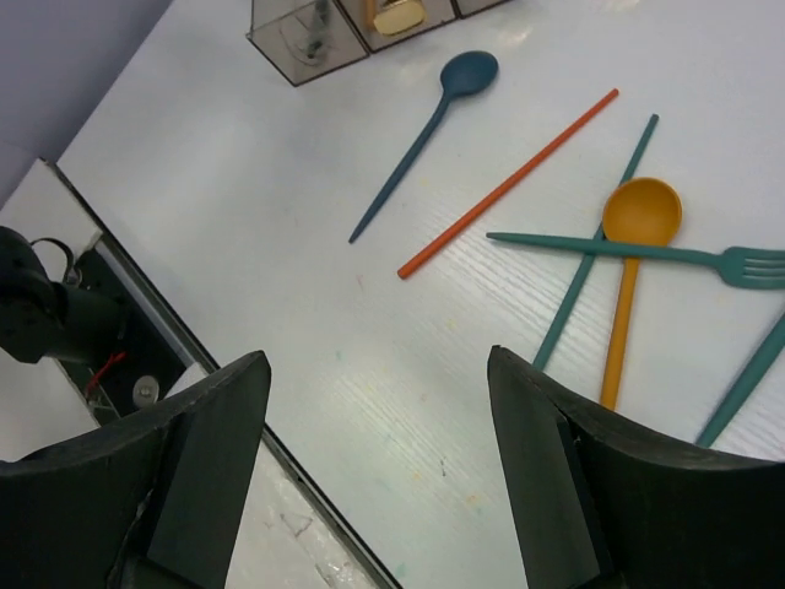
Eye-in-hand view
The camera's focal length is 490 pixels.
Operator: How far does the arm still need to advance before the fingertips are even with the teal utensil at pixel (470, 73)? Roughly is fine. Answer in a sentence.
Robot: The approach depth from the fingertips to the teal utensil at pixel (470, 73) is about 274 millimetres.
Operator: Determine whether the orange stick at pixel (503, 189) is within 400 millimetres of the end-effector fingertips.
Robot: yes
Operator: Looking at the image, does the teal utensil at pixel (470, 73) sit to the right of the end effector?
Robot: yes
